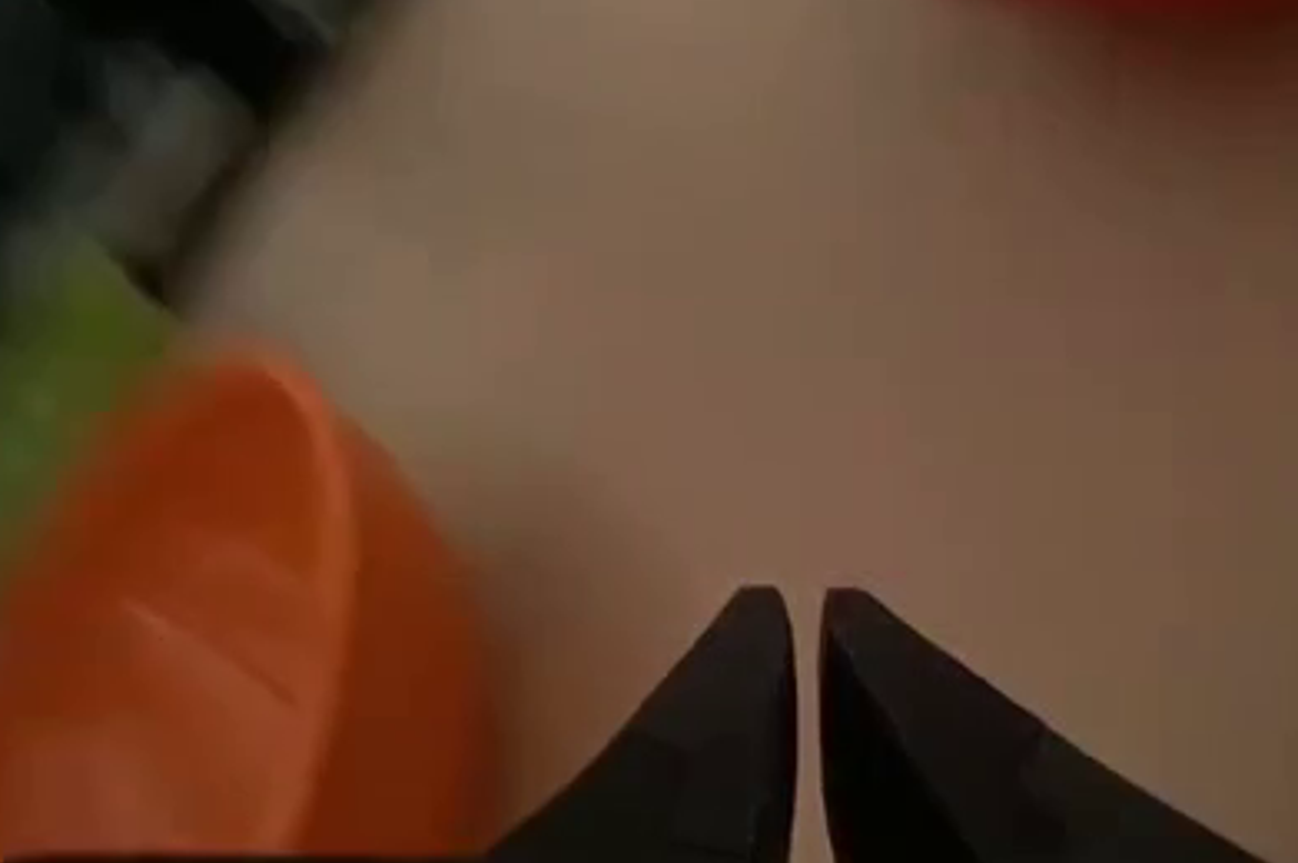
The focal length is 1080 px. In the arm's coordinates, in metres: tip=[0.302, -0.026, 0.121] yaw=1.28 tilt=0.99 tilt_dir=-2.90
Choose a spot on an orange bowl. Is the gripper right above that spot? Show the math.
Orange bowl: pixel (177, 655)
Where the gripper would land: (1169, 760)
Error right in the image: about -0.350 m
Error up in the image: about 0.068 m
Image right, in the arm's axes = (cos(yaw), sin(yaw)) = (cos(1.28), sin(1.28)) = (0.287, 0.958)
Image up, in the arm's axes = (-sin(yaw), cos(yaw)) = (-0.958, 0.287)
Move = error right * image right + error up * image up = -0.350 * (0.287, 0.958) + 0.068 * (-0.958, 0.287) = (-0.166, -0.316) m
Target = tip + move = (0.302, -0.026) + (-0.166, -0.316) = (0.136, -0.342) m
Distance to move = sqrt((-0.166)^2 + (-0.316)^2) = 0.357 m
Lined up (within 0.02 m)? 0.357 >= 0.02, so no
